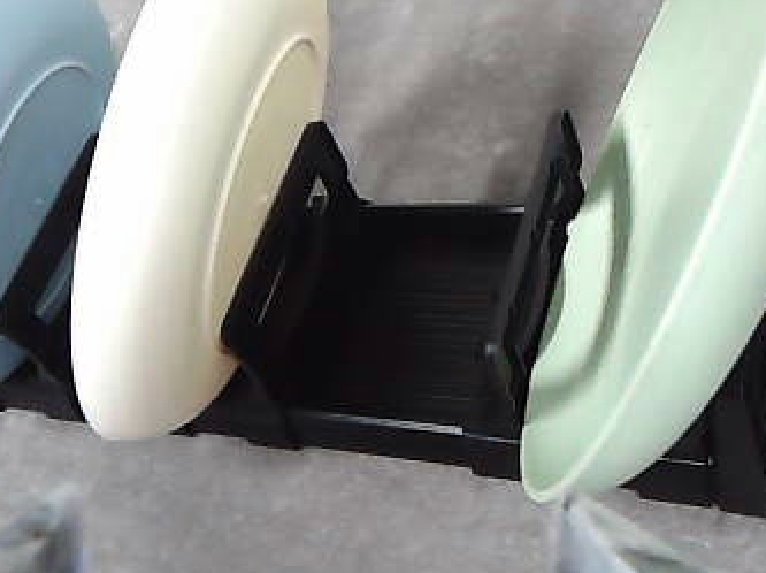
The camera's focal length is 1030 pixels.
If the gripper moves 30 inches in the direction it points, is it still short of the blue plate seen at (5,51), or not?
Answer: No
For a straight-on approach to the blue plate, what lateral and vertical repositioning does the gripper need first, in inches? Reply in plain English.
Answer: Just 5 inches to the left and 1 inch up.
